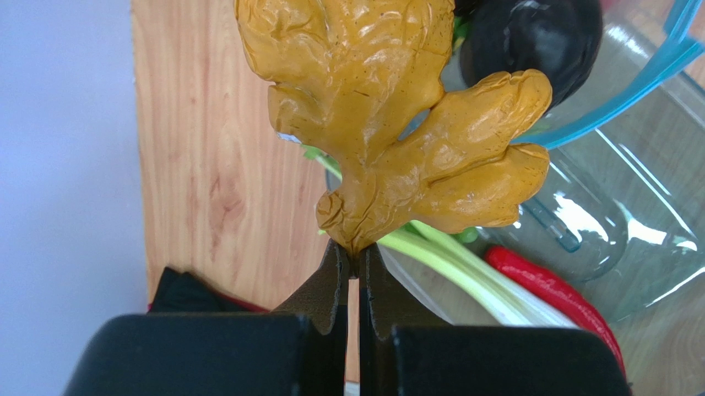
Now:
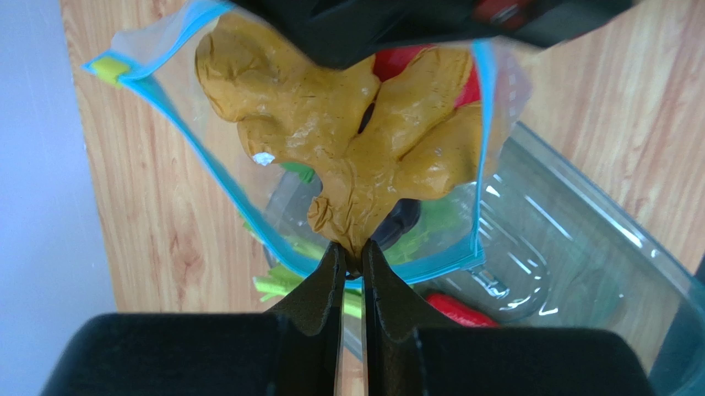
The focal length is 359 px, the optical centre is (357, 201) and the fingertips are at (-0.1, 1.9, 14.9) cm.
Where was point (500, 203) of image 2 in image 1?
[581, 149]
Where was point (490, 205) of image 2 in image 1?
[569, 152]
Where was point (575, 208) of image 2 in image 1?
[673, 151]
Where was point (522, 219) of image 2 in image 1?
[605, 168]
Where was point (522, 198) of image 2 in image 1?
[608, 145]
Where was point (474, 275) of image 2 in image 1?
[543, 228]
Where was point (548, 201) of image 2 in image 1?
[637, 148]
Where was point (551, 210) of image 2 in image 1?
[641, 156]
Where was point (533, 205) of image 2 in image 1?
[618, 154]
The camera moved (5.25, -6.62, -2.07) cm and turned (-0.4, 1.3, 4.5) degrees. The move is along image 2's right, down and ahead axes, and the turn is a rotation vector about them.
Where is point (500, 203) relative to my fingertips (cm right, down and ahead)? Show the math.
In image 1: (581, 149)
Lens distortion: small
Corrected for the turn = (581, 149) rotated by (0.4, -1.3, -4.5) degrees = (565, 130)
Disparity in y = 130 − 203 = -73 px
Pixels from centre = 130 − 201 = -71 px
Depth = (focal length × move down − pixels from centre × move ahead) ÷ disparity = (359 × (-6.62) − (-71) × (-2.07)) ÷ (-73) = (-2376.58 − 146.97) ÷ (-73) = -2523.55 ÷ (-73) = 34.6 cm
Right of the camera = (x − centre x) × depth ÷ focal length = (500 − 357) × 34.6 ÷ 359 = 13.8 cm
Down from the camera = (y − centre y) × depth ÷ focal length = (203 − 201) × 34.6 ÷ 359 = 0.2 cm
Offset = (right, down, depth) − fingertips = (13.8, 0.2, 34.6) − (-0.1, 1.9, 14.9) = (13.9, -1.7, 19.7) cm
Between the fingers? no
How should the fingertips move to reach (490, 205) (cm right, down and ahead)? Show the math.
In image 1: (569, 152)
Lens distortion: small
Corrected for the turn = (569, 152) rotated by (0.4, -1.3, -4.5) degrees = (554, 134)
Disparity in y = 134 − 205 = -71 px
Pixels from centre = 134 − 201 = -67 px
Depth = (focal length × move down − pixels from centre × move ahead) ÷ disparity = (359 × (-6.62) − (-67) × (-2.07)) ÷ (-71) = (-2376.58 − 138.69) ÷ (-71) = -2515.27 ÷ (-71) = 35.4 cm
Right of the camera = (x − centre x) × depth ÷ focal length = (490 − 357) × 35.4 ÷ 359 = 13.1 cm
Down from the camera = (y − centre y) × depth ÷ focal length = (205 − 201) × 35.4 ÷ 359 = 0.4 cm
Offset = (right, down, depth) − fingertips = (13.1, 0.4, 35.4) − (-0.1, 1.9, 14.9) = (13.2, -1.5, 20.5) cm
Between the fingers? no
